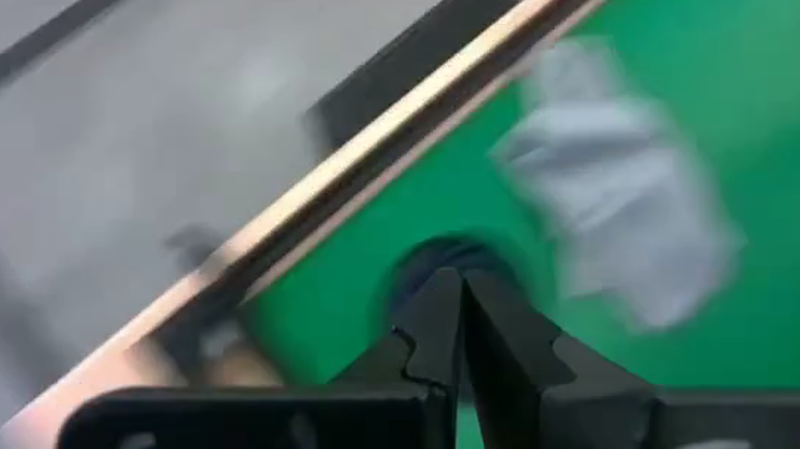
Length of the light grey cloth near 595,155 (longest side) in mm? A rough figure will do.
295 millimeters
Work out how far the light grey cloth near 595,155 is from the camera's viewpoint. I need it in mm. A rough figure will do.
433 millimeters
